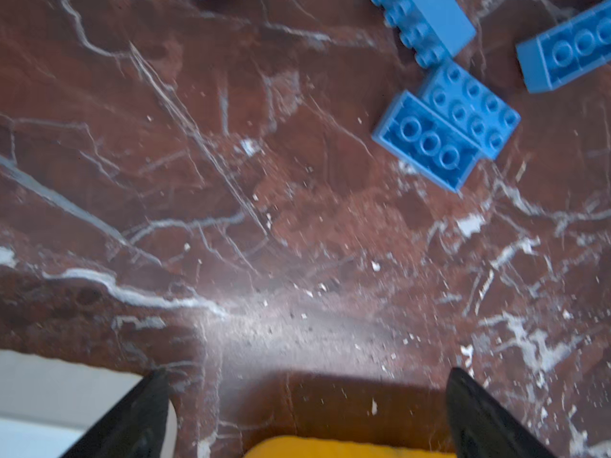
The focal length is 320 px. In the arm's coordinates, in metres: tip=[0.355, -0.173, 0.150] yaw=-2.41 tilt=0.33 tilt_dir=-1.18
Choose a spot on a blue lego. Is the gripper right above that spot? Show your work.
Blue lego: at (417, 136)
Going straight down, the gripper lands at: (280, 247)
Gap right in the picture ≈ 0.088 m
Gap up in the picture ≈ 0.073 m
Picture right, in the arm's axes = (cos(yaw), sin(yaw)) = (cos(-2.41), sin(-2.41)) = (-0.744, -0.668)
Picture up, in the arm's axes = (-sin(yaw), cos(yaw)) = (0.668, -0.744)
Move = gap right × picture right + gap up × picture up = 0.088 × (-0.744, -0.668) + 0.073 × (0.668, -0.744) = (-0.017, -0.113) m
Goal = tip + move = (0.355, -0.173) + (-0.017, -0.113) = (0.338, -0.286) m
Length of the move = √((-0.017)² + (-0.113)²) = 0.114 m
Lined up (within 0.02 m)? 0.114 ≥ 0.02, so no
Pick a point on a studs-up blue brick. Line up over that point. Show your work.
Studs-up blue brick: at (459, 98)
Going straight down, the gripper lands at: (280, 247)
Gap right in the picture ≈ 0.116 m
Gap up in the picture ≈ 0.095 m
Picture right, in the arm's axes = (cos(yaw), sin(yaw)) = (cos(-2.41), sin(-2.41)) = (-0.744, -0.668)
Picture up, in the arm's axes = (-sin(yaw), cos(yaw)) = (0.668, -0.744)
Move = gap right × picture right + gap up × picture up = 0.116 × (-0.744, -0.668) + 0.095 × (0.668, -0.744) = (-0.023, -0.148) m
Goal = tip + move = (0.355, -0.173) + (-0.023, -0.148) = (0.332, -0.321) m
Length of the move = √((-0.023)² + (-0.148)²) = 0.150 m
Lined up to begin with (within 0.02 m)? 0.150 ≥ 0.02, so no
